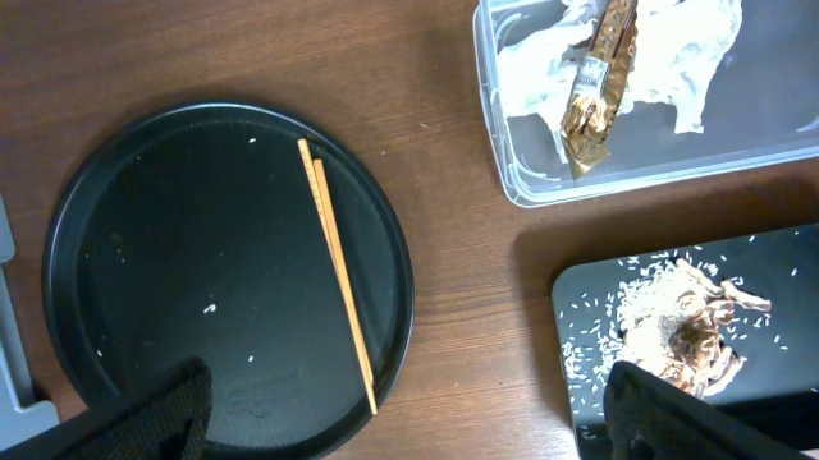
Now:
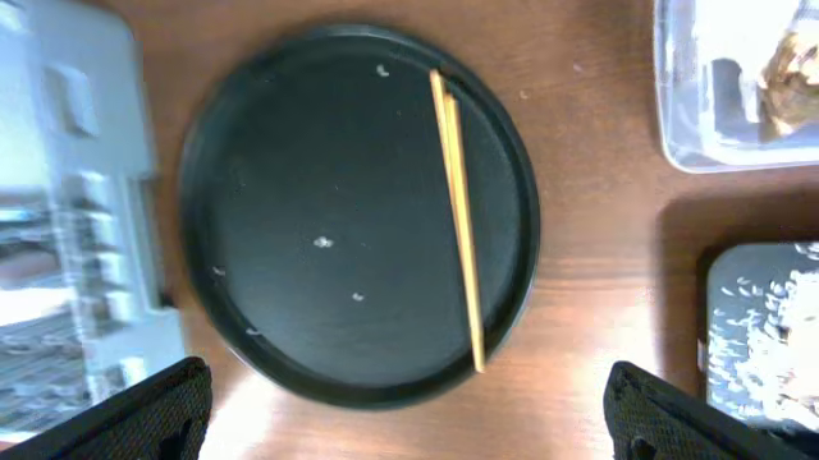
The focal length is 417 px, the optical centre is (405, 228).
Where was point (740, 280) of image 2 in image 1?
[584, 295]
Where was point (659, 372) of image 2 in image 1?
[535, 384]
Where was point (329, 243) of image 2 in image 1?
[215, 309]
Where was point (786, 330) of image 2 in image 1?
[624, 332]
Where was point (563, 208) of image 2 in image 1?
[431, 250]
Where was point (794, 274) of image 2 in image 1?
[621, 284]
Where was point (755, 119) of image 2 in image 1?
[566, 160]
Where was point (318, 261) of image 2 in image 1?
[206, 328]
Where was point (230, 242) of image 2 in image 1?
[112, 321]
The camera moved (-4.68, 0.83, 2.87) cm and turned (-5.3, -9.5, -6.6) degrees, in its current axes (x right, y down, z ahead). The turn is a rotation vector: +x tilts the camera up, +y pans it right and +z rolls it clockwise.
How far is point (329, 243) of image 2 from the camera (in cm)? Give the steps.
In image 1: (215, 309)
Lens distortion: small
With the camera's turn undone = (215, 309) rotated by (5.3, 9.5, 6.6) degrees = (290, 249)
Shift in x = 290 − 329 = -39 px
Pixels from centre = 290 − 405 = -115 px
Depth = (focal length × move right − pixels from centre × move ahead) ÷ shift = (417 × (-4.68) − (-115) × 2.87) ÷ (-39) = (-1951.56 − (-330.05)) ÷ (-39) = -1621.51 ÷ (-39) = 41.6 cm
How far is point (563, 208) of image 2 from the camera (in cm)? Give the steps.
In image 1: (431, 250)
Lens distortion: small
With the camera's turn undone = (431, 250) rotated by (5.3, 9.5, 6.6) degrees = (501, 218)
Shift in x = 501 − 563 = -62 px
Pixels from centre = 501 − 405 = 96 px
Depth = (focal length × move right − pixels from centre × move ahead) ÷ shift = (417 × (-4.68) − 96 × 2.87) ÷ (-62) = (-1951.56 − 275.52) ÷ (-62) = -2227.08 ÷ (-62) = 35.9 cm
